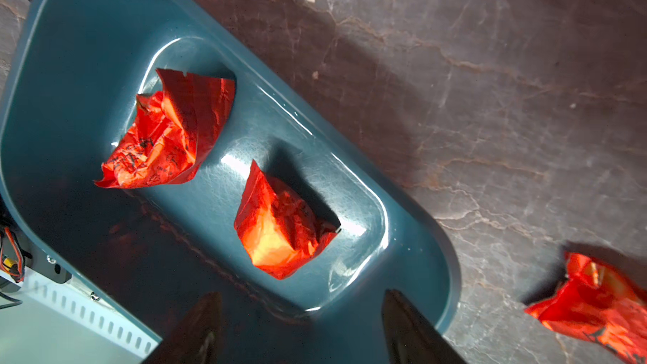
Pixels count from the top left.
Q1. I'd like the distance from the camera to the red foil pouch at 163,149. Give it in cm.
A1. 14.9 centimetres

Q2. In the gripper's frame of reference, is the red foil pouch at 163,149 up or down from the jaws' axis, and how much in cm?
A2. up by 3.2 centimetres

Q3. What direction, left or right, puts the gripper in line with the red foil pouch at 163,149?
A3. left

